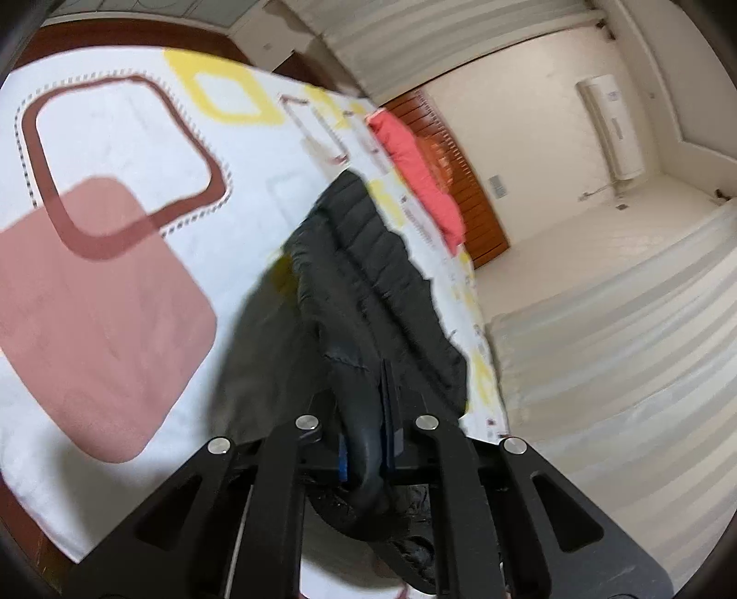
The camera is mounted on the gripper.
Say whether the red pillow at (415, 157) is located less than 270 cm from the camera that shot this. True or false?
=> True.
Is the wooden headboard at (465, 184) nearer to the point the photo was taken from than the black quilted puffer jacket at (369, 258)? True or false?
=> False.
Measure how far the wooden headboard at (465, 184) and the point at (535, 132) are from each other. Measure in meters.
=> 0.705 m
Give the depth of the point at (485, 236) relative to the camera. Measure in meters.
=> The point at (485, 236) sits about 1.965 m away.
